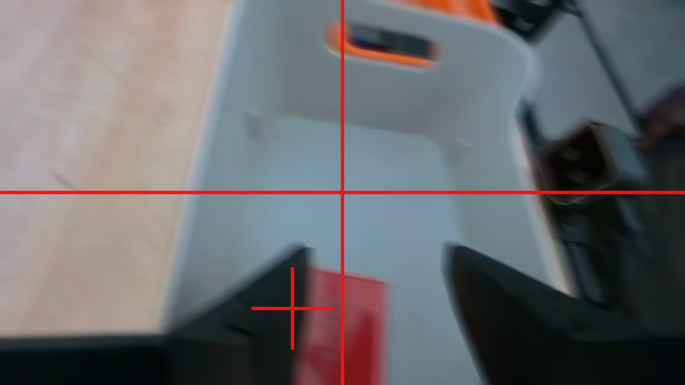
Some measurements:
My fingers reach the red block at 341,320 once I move 1.2 centimeters left, 4.2 centimeters down and 2.2 centimeters forward.
